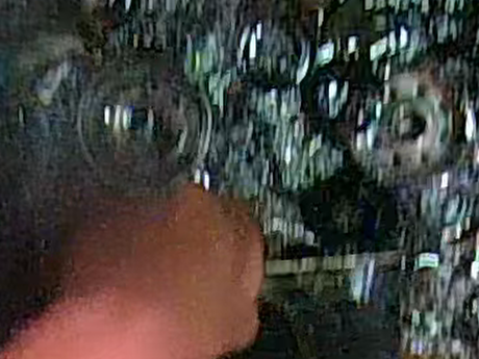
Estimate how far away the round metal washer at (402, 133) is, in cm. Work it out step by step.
Opposite edges: (402, 71), (402, 180)
Real span ≈ 6.3 cm
Apparent span = 180 - 71 = 109 px
Focal length ≈ 830 px
Depth = focal length * real span / apparent span = 830 * 6.3 / 109 = 48.0 cm
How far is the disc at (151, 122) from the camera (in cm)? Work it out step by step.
Opposite edges: (74, 120), (212, 120)
Real span ≈ 7.9 cm
Apparent span = 212 - 74 = 138 px
Depth = focal length * real span / apparent span = 830 * 7.9 / 138 = 47.5 cm
